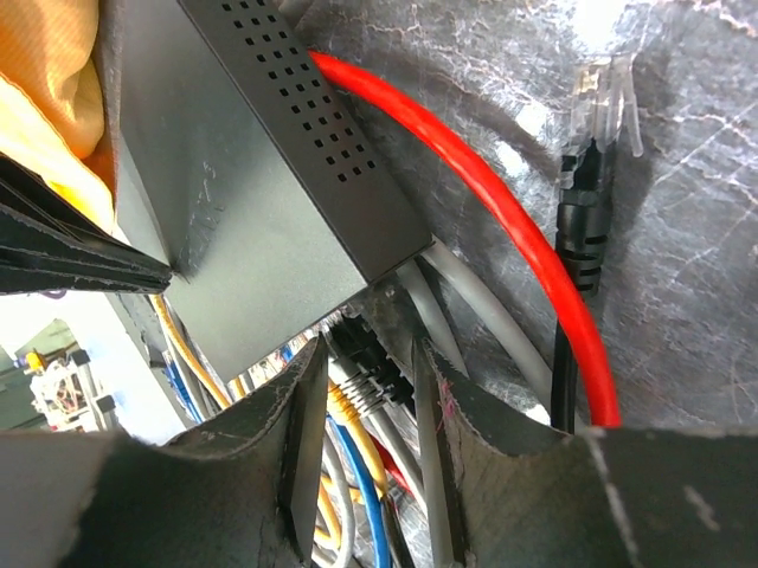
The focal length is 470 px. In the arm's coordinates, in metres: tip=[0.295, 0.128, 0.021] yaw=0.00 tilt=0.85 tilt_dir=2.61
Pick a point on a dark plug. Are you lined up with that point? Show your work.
Dark plug: pixel (383, 357)
Going straight down, the gripper lands at: (378, 345)
Error right in the image ~ 0.000 m
Error up in the image ~ -0.006 m
Image right, in the arm's axes = (cos(yaw), sin(yaw)) = (cos(0.00), sin(0.00)) = (1.000, 0.000)
Image up, in the arm's axes = (-sin(yaw), cos(yaw)) = (0.000, 1.000)
Move = error right * image right + error up * image up = 0.000 * (1.000, 0.000) + (-0.006) * (0.000, 1.000) = (0.000, -0.006) m
Goal = tip + move = (0.295, 0.128) + (0.000, -0.006) = (0.295, 0.122) m
Length of the move = sqrt(0.000**2 + (-0.006)**2) = 0.006 m
Lined up (within 0.02 m)? 0.006 < 0.02, so yes
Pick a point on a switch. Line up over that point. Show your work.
Switch: pixel (237, 213)
Going straight down, the gripper lands at: (378, 345)
Error right in the image ~ -0.031 m
Error up in the image ~ 0.044 m
Image right, in the arm's axes = (cos(yaw), sin(yaw)) = (cos(0.00), sin(0.00)) = (1.000, 0.000)
Image up, in the arm's axes = (-sin(yaw), cos(yaw)) = (0.000, 1.000)
Move = error right * image right + error up * image up = -0.031 * (1.000, 0.000) + 0.044 * (0.000, 1.000) = (-0.031, 0.044) m
Goal = tip + move = (0.295, 0.128) + (-0.031, 0.044) = (0.264, 0.172) m
Length of the move = sqrt((-0.031)**2 + 0.044**2) = 0.054 m
Lined up already (within 0.02 m)? 0.054 >= 0.02, so no
